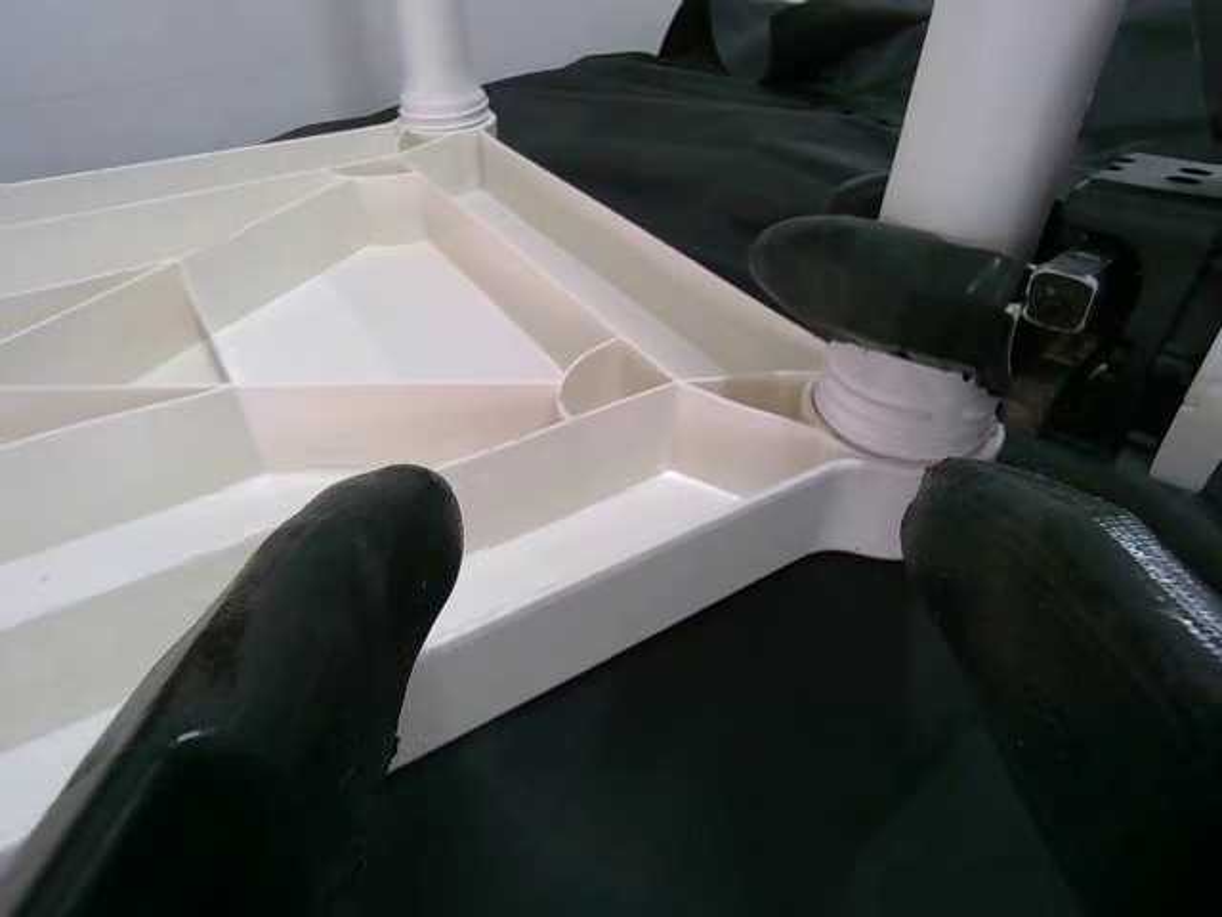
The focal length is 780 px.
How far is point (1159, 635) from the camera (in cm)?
6.1
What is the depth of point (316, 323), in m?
0.297
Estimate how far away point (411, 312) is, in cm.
30.3
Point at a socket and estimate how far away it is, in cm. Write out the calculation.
Location: (898, 404)
Endpoints: (811, 386), (999, 436)
Size in pixels = √((999 - 811)² + (436 - 386)²) = 195 px
True size ≈ 4.9 cm
Distance = focal length × true size / size in pixels = 780 × 4.9 / 195 = 19.6 cm
